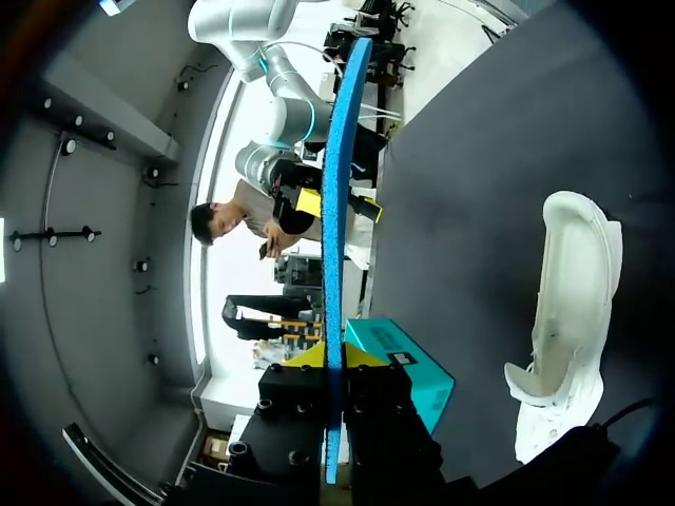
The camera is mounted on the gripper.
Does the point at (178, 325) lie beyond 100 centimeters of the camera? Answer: yes
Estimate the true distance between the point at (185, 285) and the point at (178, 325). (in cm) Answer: about 64.5 centimeters
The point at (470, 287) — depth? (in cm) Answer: about 34.1 centimeters
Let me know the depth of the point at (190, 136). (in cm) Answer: about 236.1 centimeters
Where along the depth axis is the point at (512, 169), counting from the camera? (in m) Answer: about 0.244 meters
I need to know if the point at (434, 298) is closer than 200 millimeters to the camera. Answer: no
